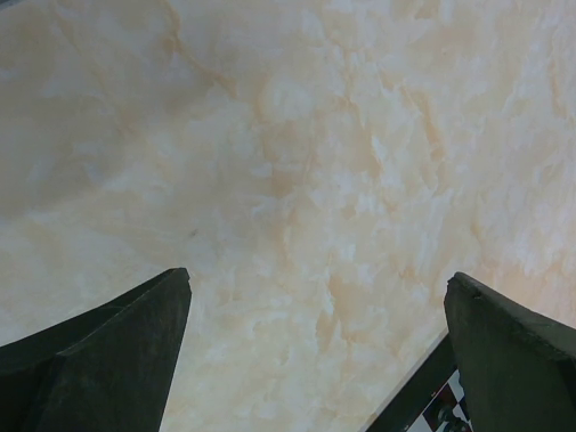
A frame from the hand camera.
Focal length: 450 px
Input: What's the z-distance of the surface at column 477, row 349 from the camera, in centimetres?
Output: The distance between the lens and the surface at column 477, row 349 is 11.5 cm.
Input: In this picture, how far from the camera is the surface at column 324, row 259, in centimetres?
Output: The range from the camera to the surface at column 324, row 259 is 25.4 cm.
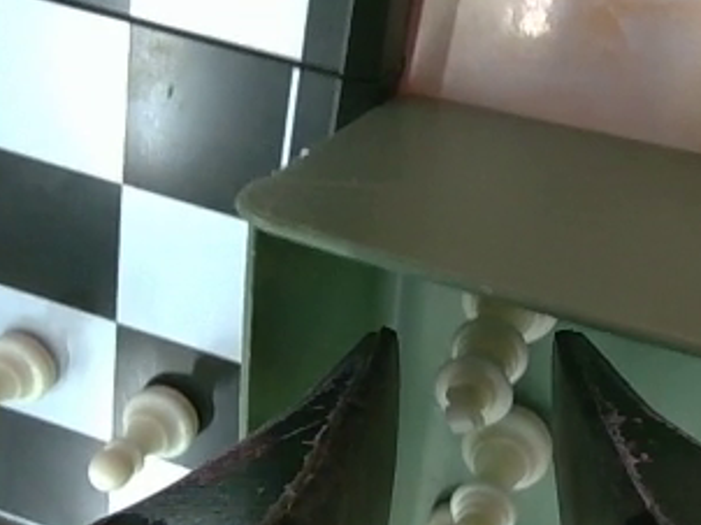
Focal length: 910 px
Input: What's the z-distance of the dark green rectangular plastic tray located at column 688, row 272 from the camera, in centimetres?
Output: The distance between the lens and the dark green rectangular plastic tray located at column 688, row 272 is 11.4 cm.
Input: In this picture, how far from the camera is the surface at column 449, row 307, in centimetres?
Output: The range from the camera to the surface at column 449, row 307 is 18.5 cm.
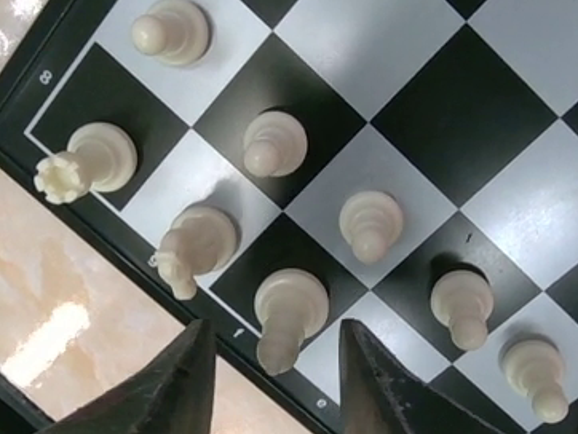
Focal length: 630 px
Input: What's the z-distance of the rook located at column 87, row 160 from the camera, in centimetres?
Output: The distance between the lens and the rook located at column 87, row 160 is 14.8 cm.
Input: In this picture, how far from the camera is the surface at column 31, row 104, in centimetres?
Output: The range from the camera to the surface at column 31, row 104 is 16.4 cm.
